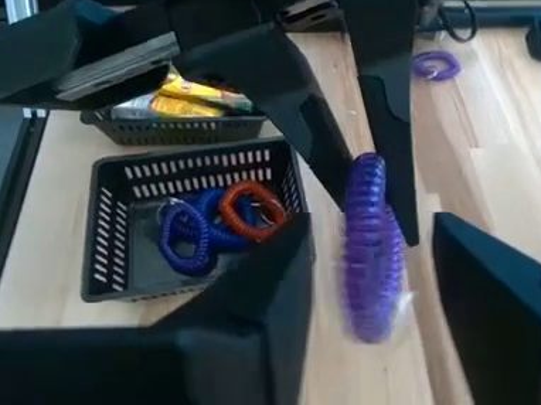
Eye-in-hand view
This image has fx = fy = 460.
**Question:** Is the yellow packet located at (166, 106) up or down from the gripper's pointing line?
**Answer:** Down

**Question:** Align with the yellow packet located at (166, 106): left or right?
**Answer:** Left

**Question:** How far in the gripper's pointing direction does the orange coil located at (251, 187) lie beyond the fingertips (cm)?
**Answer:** 25.4 centimetres

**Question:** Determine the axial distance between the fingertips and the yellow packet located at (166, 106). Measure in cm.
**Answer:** 30.7 centimetres

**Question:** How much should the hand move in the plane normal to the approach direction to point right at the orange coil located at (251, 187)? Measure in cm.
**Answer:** Left by 8.3 centimetres, then down by 10.8 centimetres

